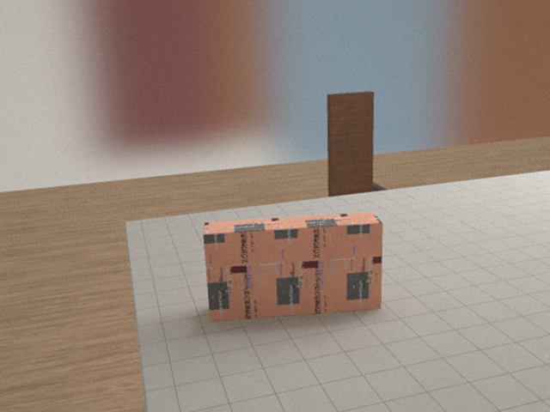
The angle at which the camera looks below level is 17°.
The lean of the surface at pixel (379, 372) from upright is 90°.
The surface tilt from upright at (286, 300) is 0°.
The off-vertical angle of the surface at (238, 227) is 89°.
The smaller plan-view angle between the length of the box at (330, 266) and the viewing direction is 86°.
